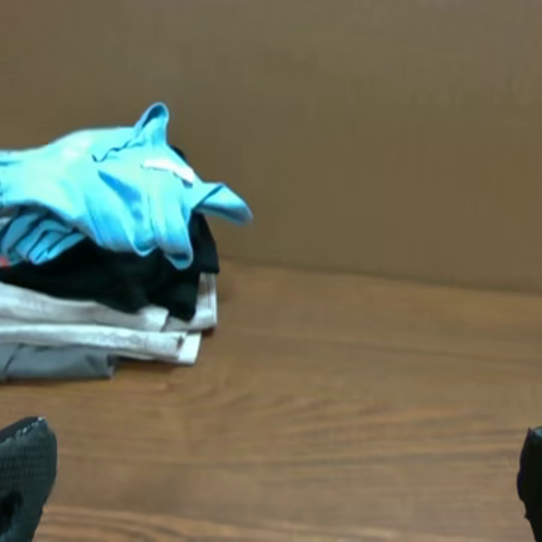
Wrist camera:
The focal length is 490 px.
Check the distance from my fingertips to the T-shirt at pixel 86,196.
The gap is 0.337 meters.
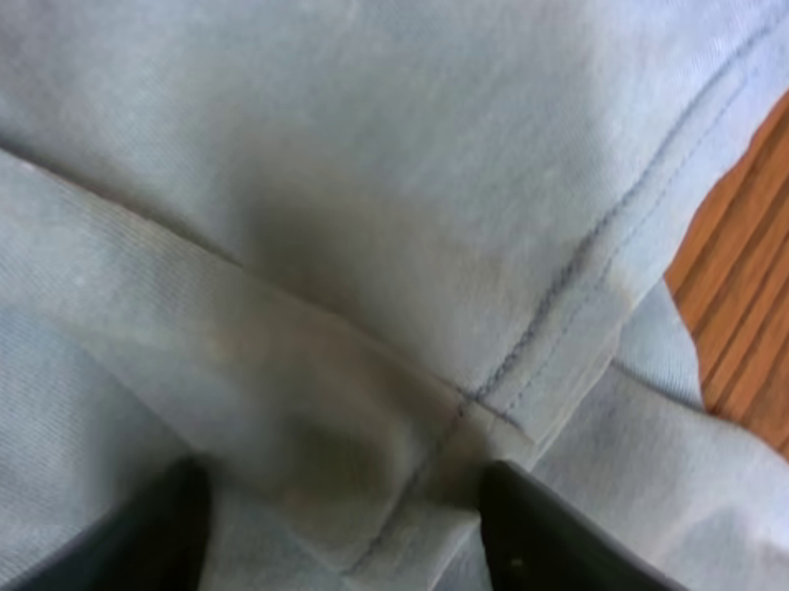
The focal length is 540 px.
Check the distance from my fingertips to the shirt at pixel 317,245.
The gap is 0.044 meters.
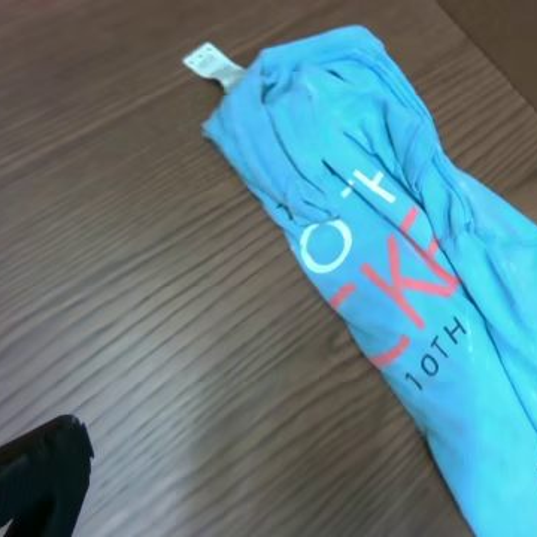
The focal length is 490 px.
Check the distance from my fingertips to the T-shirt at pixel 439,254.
The gap is 0.253 meters.
